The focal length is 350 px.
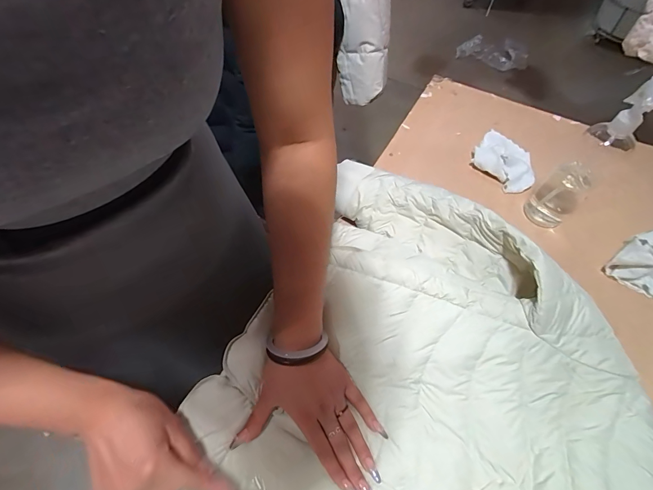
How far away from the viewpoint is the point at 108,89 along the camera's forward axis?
178mm

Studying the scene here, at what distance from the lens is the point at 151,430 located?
1.046ft

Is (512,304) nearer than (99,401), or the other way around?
(99,401)

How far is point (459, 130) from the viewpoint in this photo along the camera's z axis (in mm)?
707

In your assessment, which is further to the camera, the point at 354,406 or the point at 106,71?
the point at 354,406

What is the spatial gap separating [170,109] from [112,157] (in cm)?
4.4

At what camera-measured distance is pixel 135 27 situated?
0.171 metres

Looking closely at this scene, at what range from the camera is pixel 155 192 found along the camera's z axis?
1.056 feet

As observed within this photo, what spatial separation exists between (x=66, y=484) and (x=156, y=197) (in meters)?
1.296

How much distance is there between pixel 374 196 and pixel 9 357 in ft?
1.458

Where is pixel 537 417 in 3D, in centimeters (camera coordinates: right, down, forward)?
(23.8, 19.5, 39.0)

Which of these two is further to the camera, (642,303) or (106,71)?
(642,303)

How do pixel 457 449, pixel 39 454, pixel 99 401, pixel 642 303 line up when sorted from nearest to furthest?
pixel 99 401, pixel 457 449, pixel 642 303, pixel 39 454

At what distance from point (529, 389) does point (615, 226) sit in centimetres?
40.0

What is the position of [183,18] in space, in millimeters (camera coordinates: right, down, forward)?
(-76, -121, 185)

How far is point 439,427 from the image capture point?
393mm

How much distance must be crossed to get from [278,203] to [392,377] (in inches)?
9.65

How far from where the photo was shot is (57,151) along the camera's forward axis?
0.177m

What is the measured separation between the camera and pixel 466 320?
0.423 metres

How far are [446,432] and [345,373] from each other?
130mm

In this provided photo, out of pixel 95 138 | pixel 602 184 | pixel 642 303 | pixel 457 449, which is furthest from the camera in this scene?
pixel 602 184

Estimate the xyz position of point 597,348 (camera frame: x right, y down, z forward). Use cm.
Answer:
(31.9, 12.2, 40.7)

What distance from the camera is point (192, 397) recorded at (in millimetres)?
388
